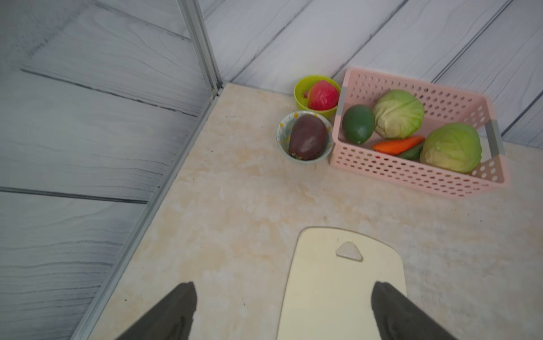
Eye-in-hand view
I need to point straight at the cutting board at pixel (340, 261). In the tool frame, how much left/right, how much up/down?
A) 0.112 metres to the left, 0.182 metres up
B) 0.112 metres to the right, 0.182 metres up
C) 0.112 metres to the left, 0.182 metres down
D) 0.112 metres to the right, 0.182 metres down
D
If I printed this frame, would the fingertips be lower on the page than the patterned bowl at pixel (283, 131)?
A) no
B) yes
B
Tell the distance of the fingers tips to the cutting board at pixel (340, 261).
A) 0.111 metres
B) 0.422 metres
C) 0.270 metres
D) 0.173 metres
C
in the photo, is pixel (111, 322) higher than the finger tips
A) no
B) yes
A
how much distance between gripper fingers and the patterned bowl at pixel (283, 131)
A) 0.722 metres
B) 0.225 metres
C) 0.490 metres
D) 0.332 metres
D
